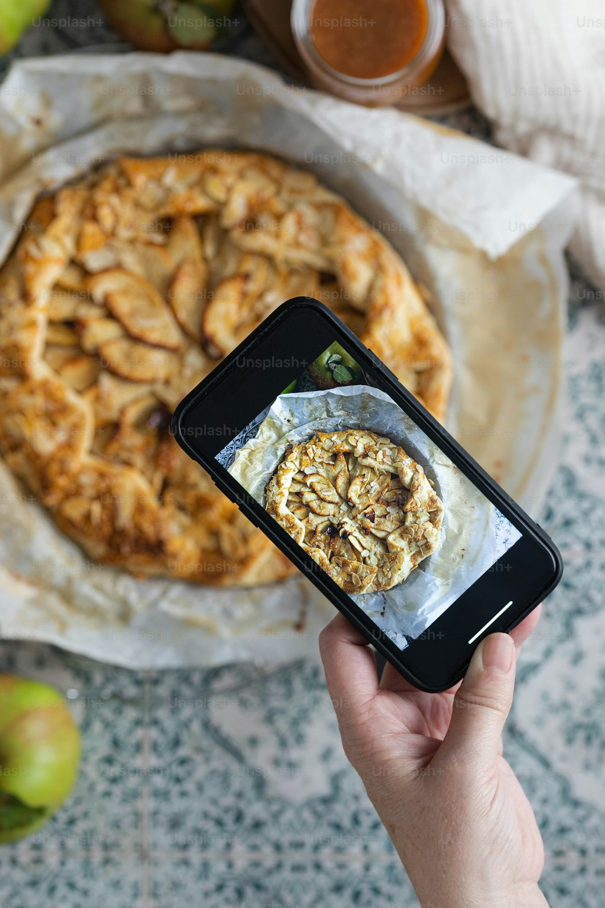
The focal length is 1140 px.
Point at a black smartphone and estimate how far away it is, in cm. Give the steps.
Pixel: (365, 493)
Opposite edges: (232, 354), (501, 629)
Apparent size = √((501 − 232)² + (629 − 354)²) = 385 px
True size ≈ 15.1 cm
Depth = focal length × true size / apparent size = 1140 × 15.1 / 385 = 44.7 cm
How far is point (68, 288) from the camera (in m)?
0.592
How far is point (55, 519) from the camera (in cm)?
60.2
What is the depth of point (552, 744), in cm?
62.9
